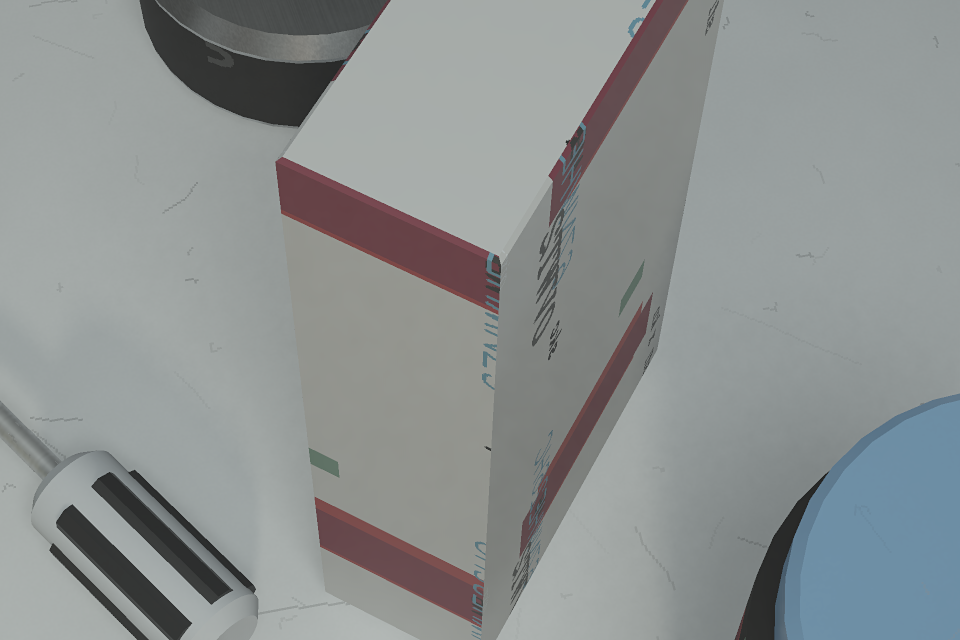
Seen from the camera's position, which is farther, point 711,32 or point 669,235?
point 669,235

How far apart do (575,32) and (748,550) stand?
171 mm

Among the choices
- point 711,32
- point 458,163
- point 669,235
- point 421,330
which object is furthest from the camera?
point 669,235

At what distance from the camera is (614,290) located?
1.282 ft

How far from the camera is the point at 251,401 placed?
46.8cm

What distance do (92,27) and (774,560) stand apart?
254mm

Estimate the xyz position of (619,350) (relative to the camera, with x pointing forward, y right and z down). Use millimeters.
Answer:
(427, 28, 6)

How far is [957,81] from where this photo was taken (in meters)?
0.52

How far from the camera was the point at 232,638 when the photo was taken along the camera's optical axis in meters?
0.43

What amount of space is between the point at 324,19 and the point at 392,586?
13.4 centimetres

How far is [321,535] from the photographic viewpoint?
1.376ft

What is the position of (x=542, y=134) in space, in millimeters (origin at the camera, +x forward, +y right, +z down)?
(307, 9, -27)

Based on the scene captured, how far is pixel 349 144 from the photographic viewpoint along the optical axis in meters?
0.30

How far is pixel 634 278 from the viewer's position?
0.41m

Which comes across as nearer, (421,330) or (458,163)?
(458,163)

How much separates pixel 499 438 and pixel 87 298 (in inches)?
6.37

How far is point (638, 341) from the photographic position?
44.5 cm

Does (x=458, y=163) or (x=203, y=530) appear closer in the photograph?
(x=458, y=163)

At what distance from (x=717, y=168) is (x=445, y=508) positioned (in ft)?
0.51

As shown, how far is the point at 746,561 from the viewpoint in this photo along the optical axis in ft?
1.48

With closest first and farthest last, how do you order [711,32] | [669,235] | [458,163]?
[458,163], [711,32], [669,235]

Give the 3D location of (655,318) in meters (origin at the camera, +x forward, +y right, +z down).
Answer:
(0.453, 0.038, 0.000)

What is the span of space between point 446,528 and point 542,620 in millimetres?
68
